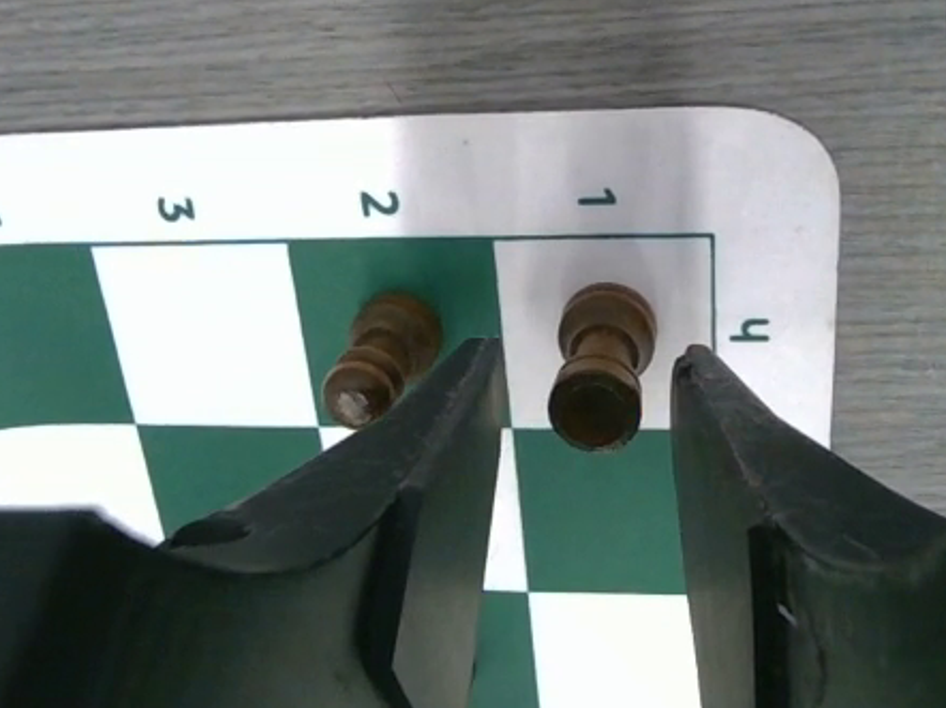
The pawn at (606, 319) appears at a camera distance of 15.3cm.
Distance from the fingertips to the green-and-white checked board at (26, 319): 10.7cm.
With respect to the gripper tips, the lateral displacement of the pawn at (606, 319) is 0.4cm right.
